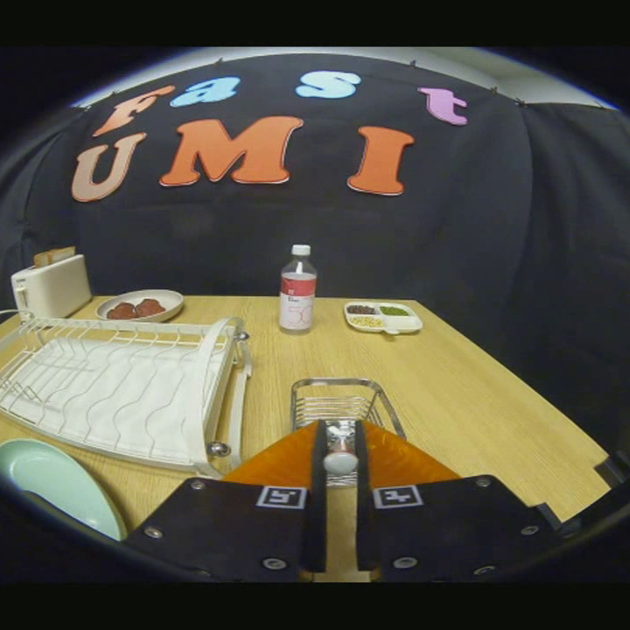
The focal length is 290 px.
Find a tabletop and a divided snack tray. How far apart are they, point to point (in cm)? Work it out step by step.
Tabletop: pixel (465, 394), depth: about 35.2 cm
Divided snack tray: pixel (382, 317), depth: about 56.7 cm
Offset in the image plane: about 15.1 cm
Depth offset = 56.7 - 35.2 = 21.5 cm
Distance = sqrt(offset in the image plane^2 + depth offset^2) = sqrt(15.1^2 + 21.5^2) = 26.3 cm
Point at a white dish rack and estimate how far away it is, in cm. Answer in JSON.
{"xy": [107, 385], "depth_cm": 28.4}
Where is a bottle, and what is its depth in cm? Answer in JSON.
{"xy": [297, 290], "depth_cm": 45.0}
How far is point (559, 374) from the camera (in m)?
0.626
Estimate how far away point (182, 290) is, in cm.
69.5
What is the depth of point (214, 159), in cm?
55.6
